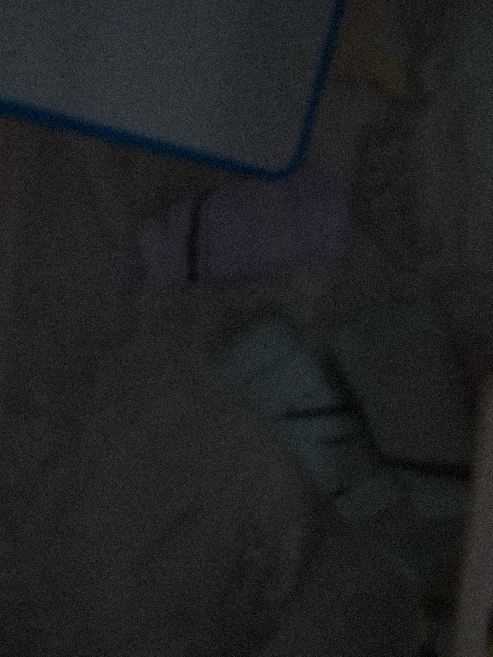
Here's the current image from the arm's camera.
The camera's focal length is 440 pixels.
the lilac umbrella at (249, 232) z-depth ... 32.3cm.
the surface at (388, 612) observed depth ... 38.3cm.
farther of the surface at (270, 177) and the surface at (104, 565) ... The surface at (104, 565).
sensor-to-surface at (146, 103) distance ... 19.6cm.
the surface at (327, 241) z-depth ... 30.4cm.
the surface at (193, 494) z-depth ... 44.2cm.
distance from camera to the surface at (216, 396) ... 40.9cm.
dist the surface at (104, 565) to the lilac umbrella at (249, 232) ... 41.0cm.
